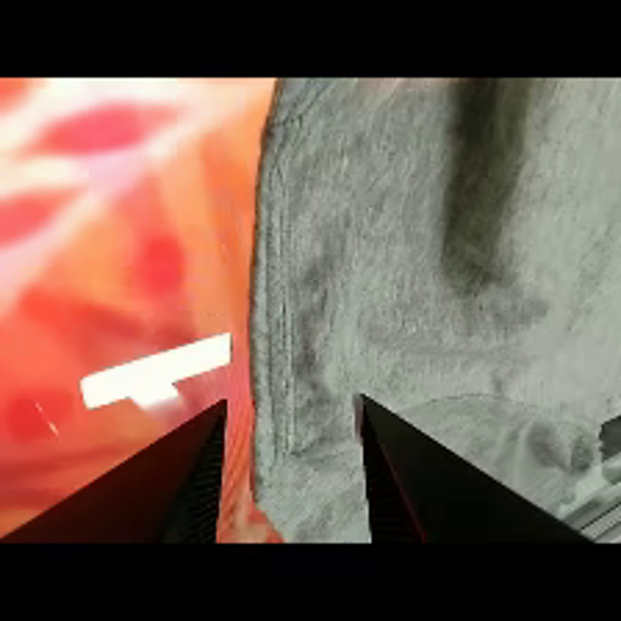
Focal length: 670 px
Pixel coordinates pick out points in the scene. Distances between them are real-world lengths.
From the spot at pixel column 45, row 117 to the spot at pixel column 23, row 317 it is 4.8 cm.
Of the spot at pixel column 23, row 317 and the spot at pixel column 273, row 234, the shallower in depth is the spot at pixel column 23, row 317.
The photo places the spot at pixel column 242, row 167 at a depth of 16.6 cm.
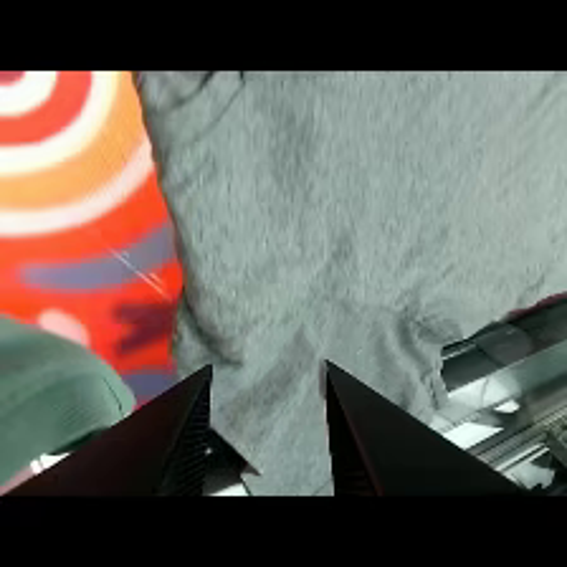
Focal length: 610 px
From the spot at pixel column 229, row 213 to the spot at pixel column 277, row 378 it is 10.2 cm.
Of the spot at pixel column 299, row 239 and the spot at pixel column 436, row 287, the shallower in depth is the spot at pixel column 299, row 239.
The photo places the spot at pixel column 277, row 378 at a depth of 34.0 cm.
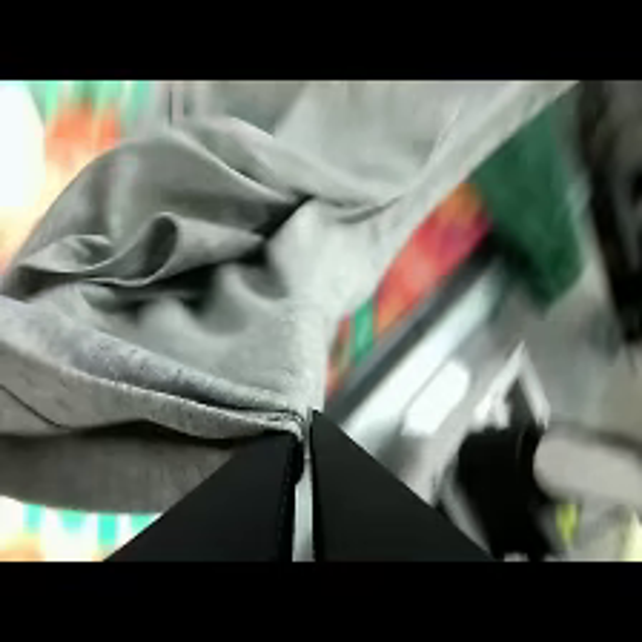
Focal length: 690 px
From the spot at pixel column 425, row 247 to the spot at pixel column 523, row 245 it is 17.3 cm.
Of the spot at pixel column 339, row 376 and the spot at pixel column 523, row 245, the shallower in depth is the spot at pixel column 339, row 376.
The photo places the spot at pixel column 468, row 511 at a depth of 71.7 cm.
